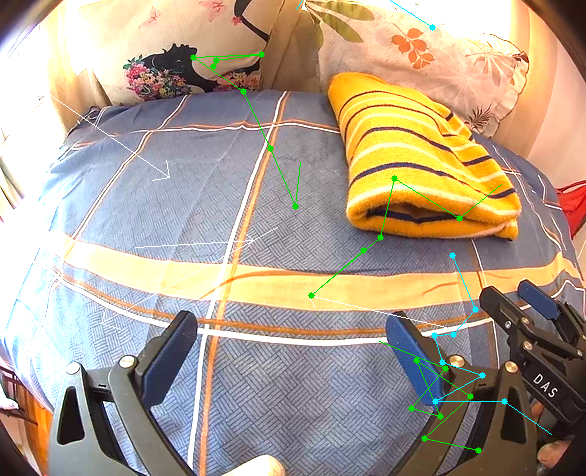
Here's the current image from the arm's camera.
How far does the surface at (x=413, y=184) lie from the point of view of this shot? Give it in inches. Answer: About 5.2 in
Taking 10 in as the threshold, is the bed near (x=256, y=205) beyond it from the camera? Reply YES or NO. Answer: NO
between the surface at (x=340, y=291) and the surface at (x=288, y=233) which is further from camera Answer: The surface at (x=288, y=233)
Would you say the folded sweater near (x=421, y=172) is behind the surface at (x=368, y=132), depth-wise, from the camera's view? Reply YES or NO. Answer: NO
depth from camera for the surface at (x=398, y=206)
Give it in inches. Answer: About 5.9 in
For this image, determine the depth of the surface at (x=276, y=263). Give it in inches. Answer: About 5.7 in
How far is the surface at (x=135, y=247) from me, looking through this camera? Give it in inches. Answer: About 5.9 in
